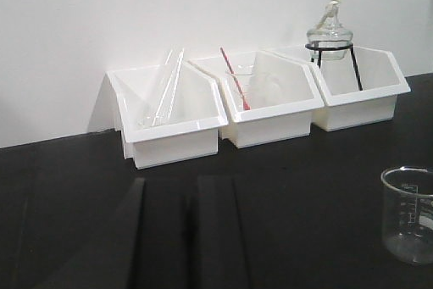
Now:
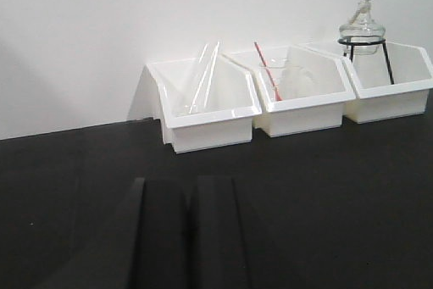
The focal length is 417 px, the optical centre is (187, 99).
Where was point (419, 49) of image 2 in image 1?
[387, 54]
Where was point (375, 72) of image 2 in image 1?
[343, 78]
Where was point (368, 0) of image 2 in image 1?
[335, 4]
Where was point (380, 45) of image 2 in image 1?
[348, 50]
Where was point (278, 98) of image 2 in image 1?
[246, 107]
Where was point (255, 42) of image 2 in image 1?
[221, 48]
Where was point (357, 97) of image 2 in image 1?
[325, 105]
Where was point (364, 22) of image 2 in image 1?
[332, 26]
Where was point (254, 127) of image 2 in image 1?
[221, 138]
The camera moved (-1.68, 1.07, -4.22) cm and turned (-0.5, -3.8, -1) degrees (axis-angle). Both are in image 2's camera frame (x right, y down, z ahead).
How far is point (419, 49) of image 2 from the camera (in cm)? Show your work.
In image 1: (387, 54)
Lens distortion: small
Corrected for the turn = (387, 54) rotated by (0.5, 3.8, 1) degrees = (423, 53)
Shift in x = 423 - 419 = 4 px, too small to triangulate
Depth by eye ≈ 73.6 cm
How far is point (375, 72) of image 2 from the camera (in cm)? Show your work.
In image 1: (343, 78)
Lens distortion: small
Corrected for the turn = (343, 78) rotated by (0.5, 3.8, 1) degrees = (376, 77)
Shift in y = 77 - 72 = 5 px, too small to triangulate
Depth by eye ≈ 83.1 cm
